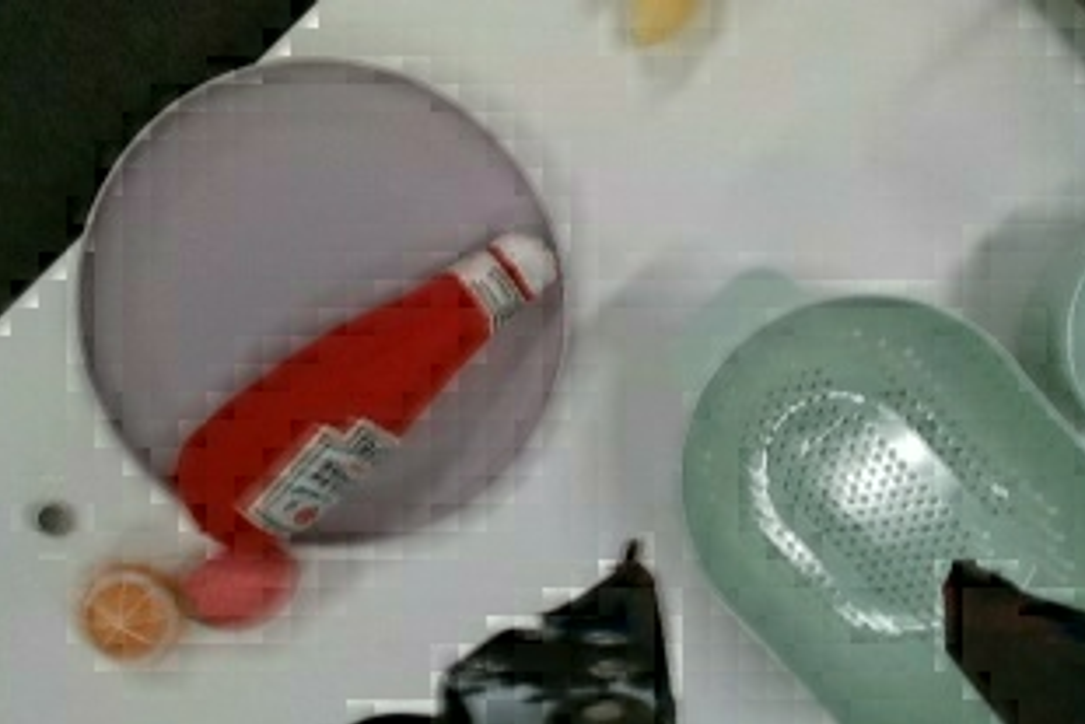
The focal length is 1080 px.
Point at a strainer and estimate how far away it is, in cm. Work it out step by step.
Location: (911, 526)
Opposite edges: (775, 650), (1045, 401)
Size in pixels = √((1045 − 775)² + (650 − 401)²) = 367 px
Physical size ≈ 17.6 cm
Depth = focal length × physical size ÷ size in pixels = 1080 × 17.6 ÷ 367 = 51.8 cm
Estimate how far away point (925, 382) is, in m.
0.53
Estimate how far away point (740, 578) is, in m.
0.54
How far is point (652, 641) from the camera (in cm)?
13.0
